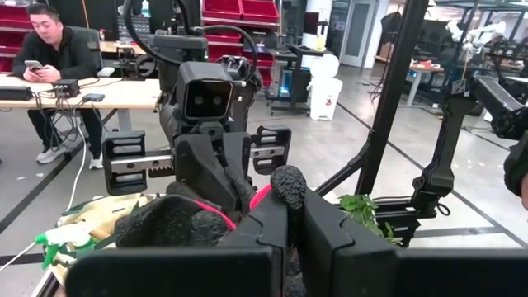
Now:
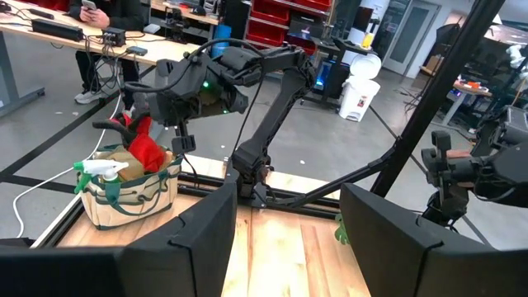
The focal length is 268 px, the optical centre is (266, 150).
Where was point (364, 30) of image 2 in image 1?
[315, 33]
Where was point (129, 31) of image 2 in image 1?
[81, 80]
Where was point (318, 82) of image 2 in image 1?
[282, 90]
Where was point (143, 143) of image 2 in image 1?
moved
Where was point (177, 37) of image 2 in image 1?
[134, 75]
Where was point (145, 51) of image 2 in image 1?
[102, 96]
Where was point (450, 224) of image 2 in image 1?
[438, 202]
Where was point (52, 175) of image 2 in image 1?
[23, 248]
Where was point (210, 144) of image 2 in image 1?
hidden
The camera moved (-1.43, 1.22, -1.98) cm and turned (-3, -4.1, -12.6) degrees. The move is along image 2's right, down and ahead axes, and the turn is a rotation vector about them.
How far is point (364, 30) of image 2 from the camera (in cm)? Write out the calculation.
Same point in image 1: (315, 33)
Lens distortion: small
With the camera's turn undone = (315, 33) rotated by (3, 4.1, 12.6) degrees = (364, 30)
Parallax in x = 364 - 364 = 0 px, too small to triangulate
Depth ≈ 357.7 cm
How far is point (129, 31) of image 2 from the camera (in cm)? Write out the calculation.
Same point in image 1: (81, 80)
Lens distortion: small
With the camera's turn undone = (81, 80) rotated by (3, 4.1, 12.6) degrees = (125, 32)
Parallax in x = 125 - 129 = -4 px, too small to triangulate
Depth ≈ 223.6 cm
